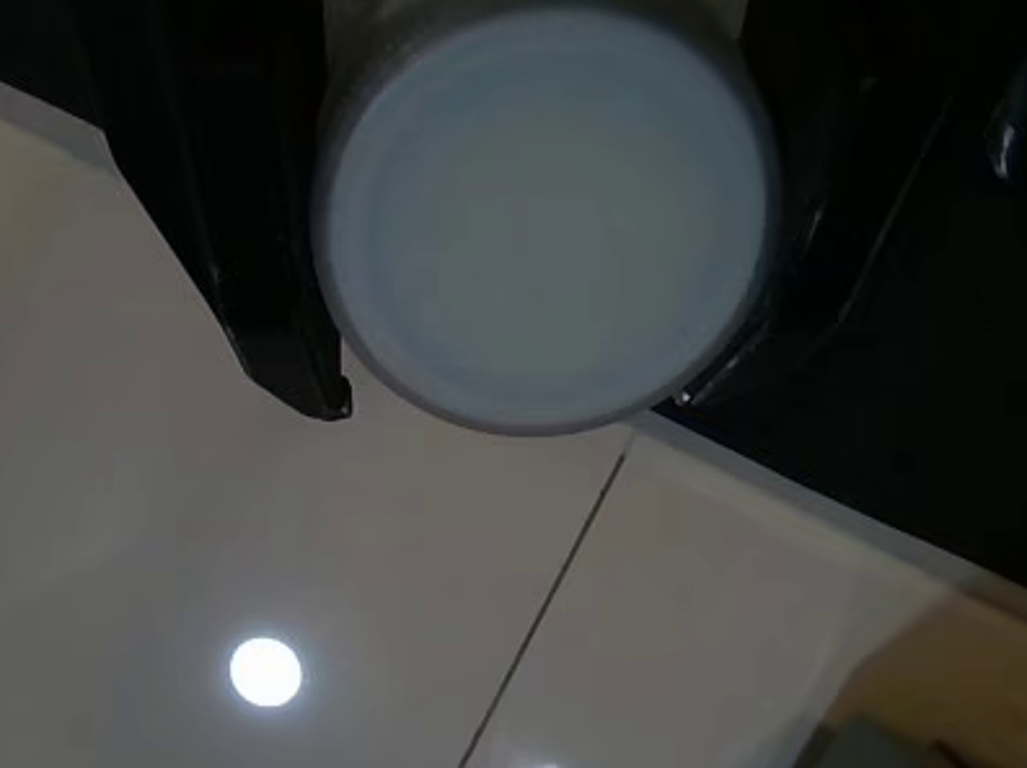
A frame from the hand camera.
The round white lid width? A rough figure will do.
31 mm

